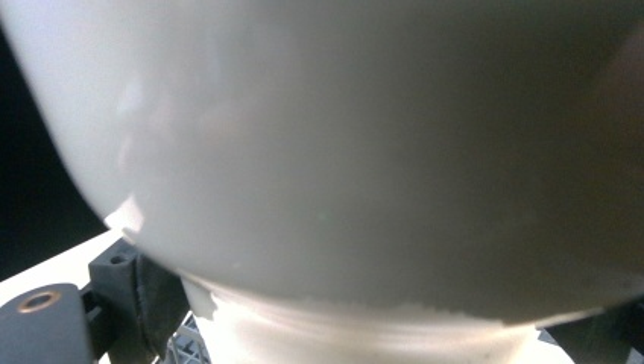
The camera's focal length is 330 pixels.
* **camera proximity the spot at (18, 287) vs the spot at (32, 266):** spot at (18, 287)
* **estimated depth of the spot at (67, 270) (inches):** 17.1
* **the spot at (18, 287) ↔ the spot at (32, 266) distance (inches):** 3.6
